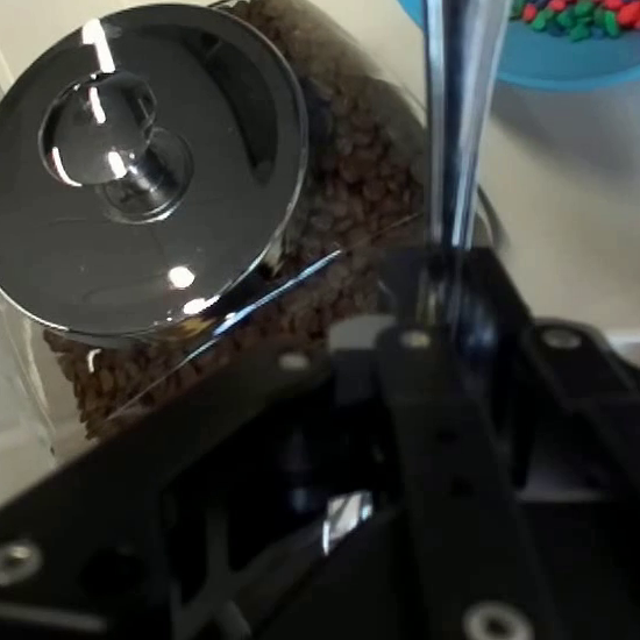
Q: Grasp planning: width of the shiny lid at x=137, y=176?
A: 4.9 in
